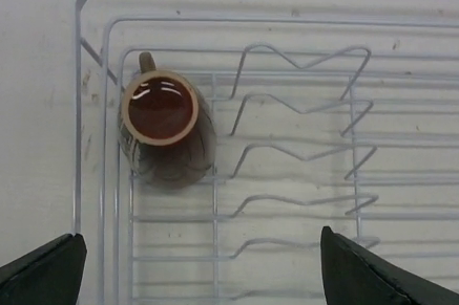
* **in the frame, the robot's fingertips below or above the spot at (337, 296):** Above.
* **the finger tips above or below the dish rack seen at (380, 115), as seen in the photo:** Below.
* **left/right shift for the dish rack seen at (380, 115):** Right 14.4 cm.
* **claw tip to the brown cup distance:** 9.3 cm.
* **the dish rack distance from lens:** 34.2 cm.
